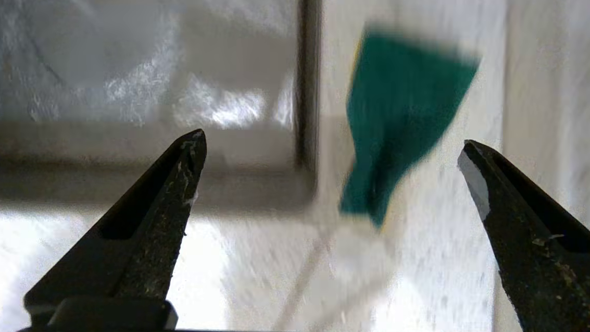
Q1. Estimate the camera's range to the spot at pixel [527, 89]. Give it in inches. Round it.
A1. About 7 inches

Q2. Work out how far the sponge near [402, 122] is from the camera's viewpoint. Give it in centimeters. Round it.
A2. About 19 centimeters

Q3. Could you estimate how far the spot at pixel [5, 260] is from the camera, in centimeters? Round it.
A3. About 20 centimeters

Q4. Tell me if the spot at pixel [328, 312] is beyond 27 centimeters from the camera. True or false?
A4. False

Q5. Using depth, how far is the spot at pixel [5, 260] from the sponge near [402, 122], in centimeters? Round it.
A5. About 24 centimeters

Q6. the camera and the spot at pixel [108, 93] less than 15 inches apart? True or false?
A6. True

